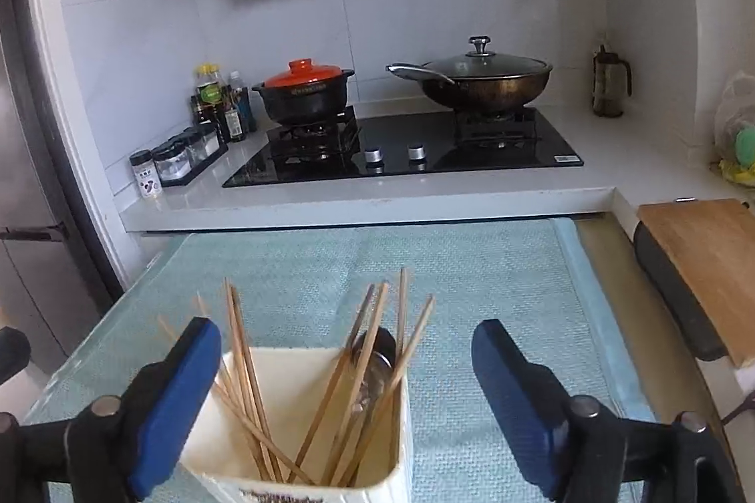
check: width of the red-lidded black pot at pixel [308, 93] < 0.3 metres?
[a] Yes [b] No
a
